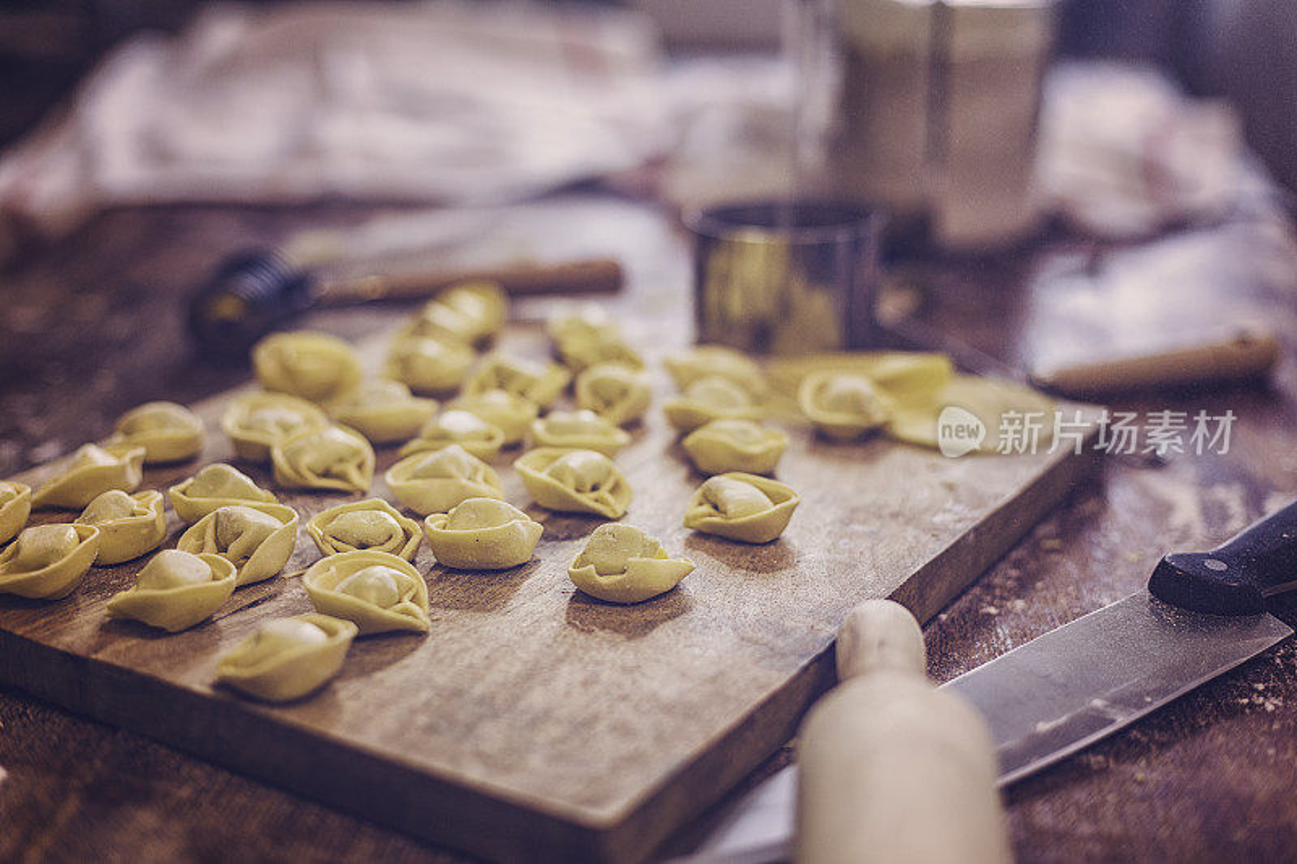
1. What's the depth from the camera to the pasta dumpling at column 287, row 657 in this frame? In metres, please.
~0.476 m.
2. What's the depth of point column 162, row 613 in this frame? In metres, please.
~0.516 m.
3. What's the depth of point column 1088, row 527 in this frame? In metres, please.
~0.636 m.
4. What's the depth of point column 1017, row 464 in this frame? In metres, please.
~0.642 m.
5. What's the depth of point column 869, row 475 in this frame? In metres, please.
~0.640 m.
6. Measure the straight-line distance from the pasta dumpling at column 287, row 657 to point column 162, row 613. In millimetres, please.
~65 mm.
